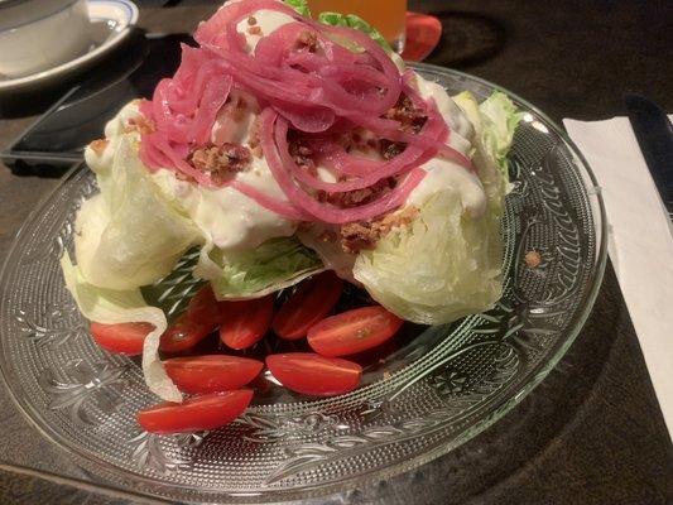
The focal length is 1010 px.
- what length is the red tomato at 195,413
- 4.1 cm.
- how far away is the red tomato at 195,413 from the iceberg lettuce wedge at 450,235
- 11.1 cm.
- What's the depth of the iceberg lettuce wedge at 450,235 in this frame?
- 36.4 cm.
